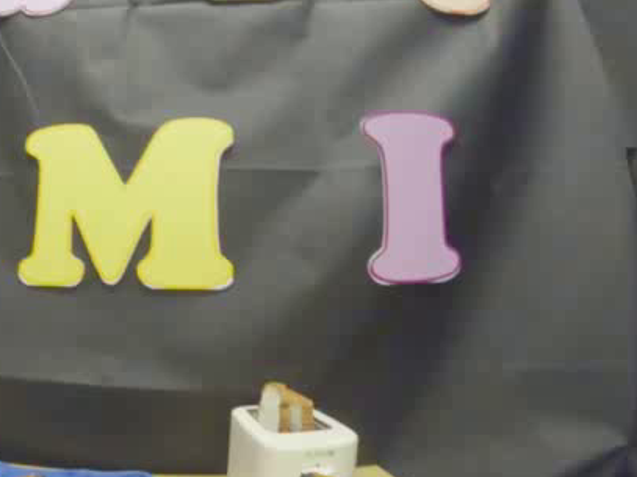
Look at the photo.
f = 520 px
The camera sees pixel column 561, row 399 at a depth of 27.8 inches.
Between pixel column 413, row 283 and pixel column 207, row 157, the distance is 13.7 inches.
Between pixel column 321, row 299 and pixel column 129, row 135, the distance is 15.0 inches.
Pixel column 412, row 396 and pixel column 46, row 310 sit about 21.2 inches from each other.
Pixel column 413, row 283 lies at roughly 28.1 inches from the camera.
